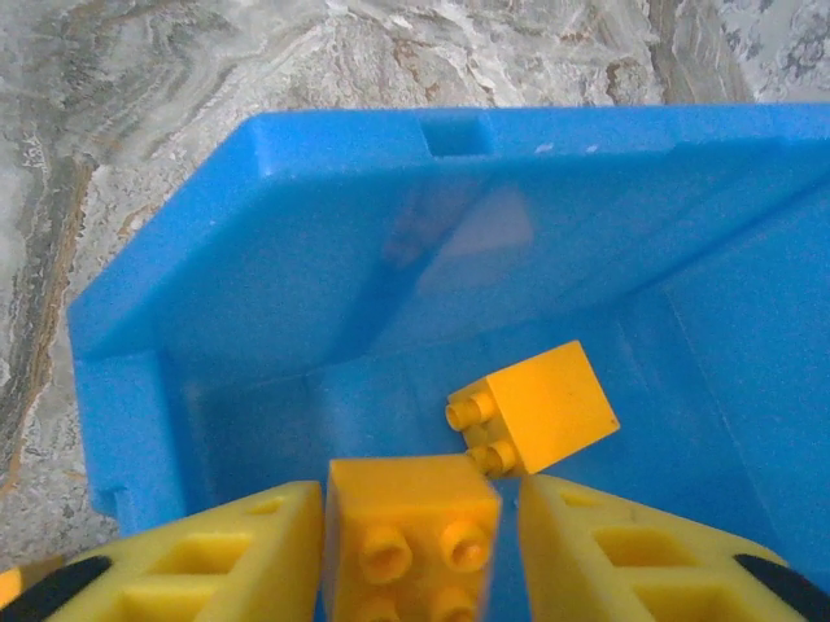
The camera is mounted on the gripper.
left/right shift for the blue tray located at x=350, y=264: left: 14 millimeters
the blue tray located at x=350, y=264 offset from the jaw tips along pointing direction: 25 millimeters
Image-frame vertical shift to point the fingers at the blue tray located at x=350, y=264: up
